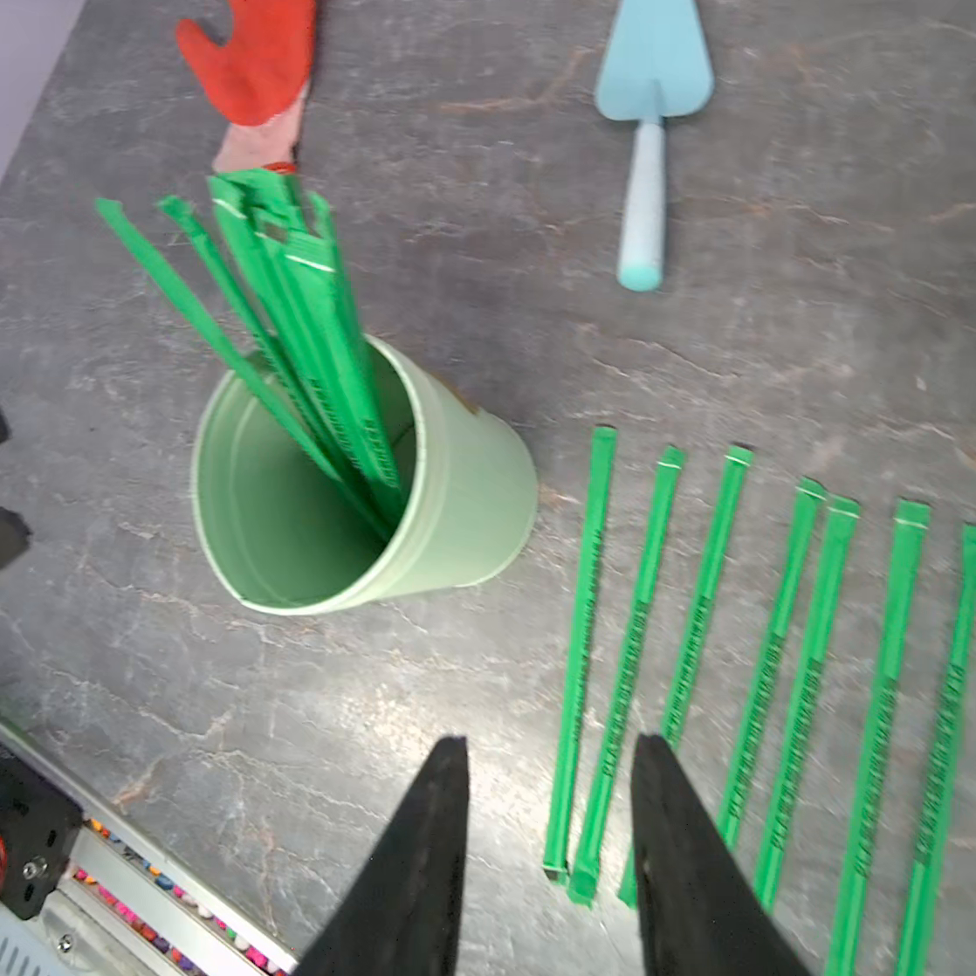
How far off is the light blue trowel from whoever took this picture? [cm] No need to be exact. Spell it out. thirty-eight centimetres
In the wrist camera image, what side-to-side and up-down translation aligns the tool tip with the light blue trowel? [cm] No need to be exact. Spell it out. seven centimetres right and twelve centimetres up
